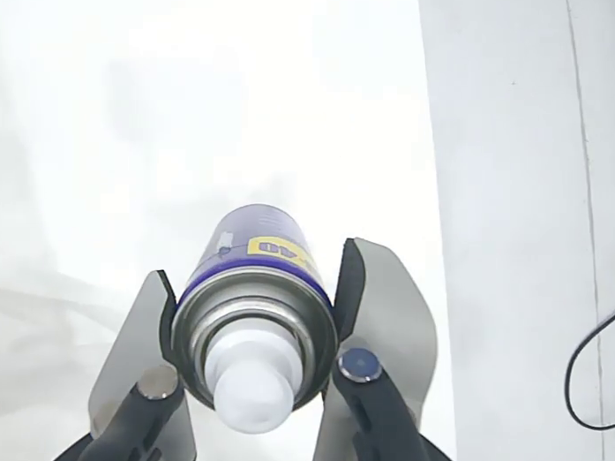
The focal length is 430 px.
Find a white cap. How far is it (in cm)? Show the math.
Location: (238, 386)
Opposite edges: (253, 318), (253, 433)
Span in the image = 433 − 318 = 115 px
Real span ≈ 2.2 cm
Distance = focal length × real span / span in the image = 430 × 2.2 / 115 = 8.2 cm
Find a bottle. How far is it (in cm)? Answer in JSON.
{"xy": [254, 341], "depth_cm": 8.4}
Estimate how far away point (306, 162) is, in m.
0.23
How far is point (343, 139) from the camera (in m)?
0.23
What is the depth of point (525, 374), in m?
0.85
